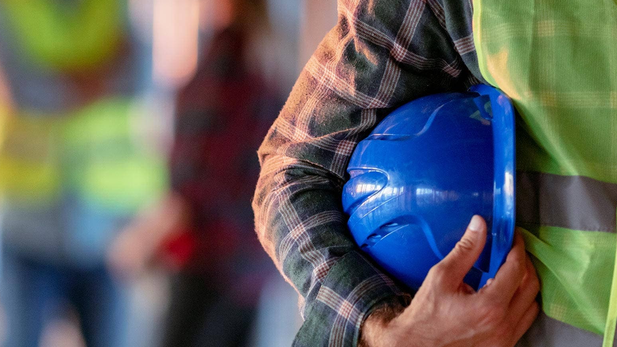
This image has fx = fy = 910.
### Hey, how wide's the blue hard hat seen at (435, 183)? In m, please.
0.24 meters

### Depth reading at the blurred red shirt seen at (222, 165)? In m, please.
2.04 meters

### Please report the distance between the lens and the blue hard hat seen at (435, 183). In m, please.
1.02 meters

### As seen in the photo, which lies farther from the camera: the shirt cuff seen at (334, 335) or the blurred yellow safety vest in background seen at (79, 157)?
the blurred yellow safety vest in background

